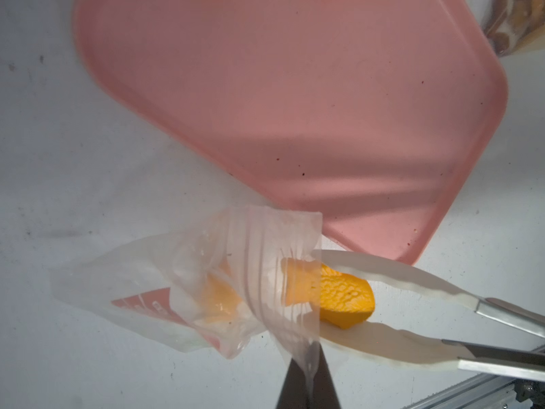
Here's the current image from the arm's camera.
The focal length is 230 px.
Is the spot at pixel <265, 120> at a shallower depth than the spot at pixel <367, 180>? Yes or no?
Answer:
Yes.
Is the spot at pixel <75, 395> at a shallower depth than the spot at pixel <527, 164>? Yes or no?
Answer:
Yes.
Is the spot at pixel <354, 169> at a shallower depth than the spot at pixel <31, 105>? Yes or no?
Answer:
No.
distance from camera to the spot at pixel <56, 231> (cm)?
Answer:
The camera is 16.9 cm from the spot at pixel <56, 231>.
